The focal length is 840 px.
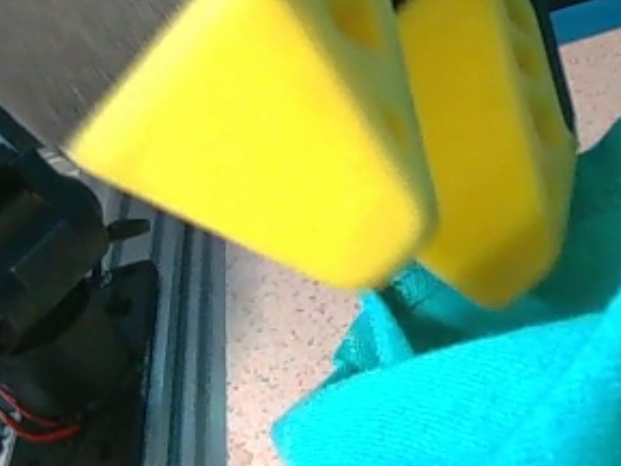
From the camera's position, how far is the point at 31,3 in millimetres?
107

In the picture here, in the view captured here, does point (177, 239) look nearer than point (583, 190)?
No

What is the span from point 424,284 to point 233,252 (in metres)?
0.456

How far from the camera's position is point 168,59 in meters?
0.091

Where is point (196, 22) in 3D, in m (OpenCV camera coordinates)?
(-0.011, -0.022, 0.089)

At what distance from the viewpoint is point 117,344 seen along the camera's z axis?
19.54 inches

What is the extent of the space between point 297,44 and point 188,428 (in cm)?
41.5

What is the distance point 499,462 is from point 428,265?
0.072m

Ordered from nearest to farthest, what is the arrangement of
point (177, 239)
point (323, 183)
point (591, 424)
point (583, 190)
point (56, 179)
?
point (591, 424) → point (323, 183) → point (583, 190) → point (56, 179) → point (177, 239)

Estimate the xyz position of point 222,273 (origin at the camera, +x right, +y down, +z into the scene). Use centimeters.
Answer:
(-5.5, 2.6, 57.0)

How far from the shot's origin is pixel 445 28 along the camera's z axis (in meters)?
0.141

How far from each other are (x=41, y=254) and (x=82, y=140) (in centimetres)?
34.6

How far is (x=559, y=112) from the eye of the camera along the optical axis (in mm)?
142

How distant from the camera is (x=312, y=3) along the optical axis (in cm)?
8.9

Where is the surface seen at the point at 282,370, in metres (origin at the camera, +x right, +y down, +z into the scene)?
(-0.014, 0.076, 0.486)

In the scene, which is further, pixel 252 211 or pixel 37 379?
pixel 37 379

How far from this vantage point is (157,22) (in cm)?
9.2

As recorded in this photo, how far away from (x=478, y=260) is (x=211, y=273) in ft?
1.487

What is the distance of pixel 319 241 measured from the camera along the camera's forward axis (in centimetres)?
9.7

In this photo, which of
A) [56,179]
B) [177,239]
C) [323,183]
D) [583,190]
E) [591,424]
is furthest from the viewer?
[177,239]

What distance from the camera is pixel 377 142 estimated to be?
0.091 meters

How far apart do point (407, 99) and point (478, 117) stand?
0.035m

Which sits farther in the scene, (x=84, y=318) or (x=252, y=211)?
(x=84, y=318)
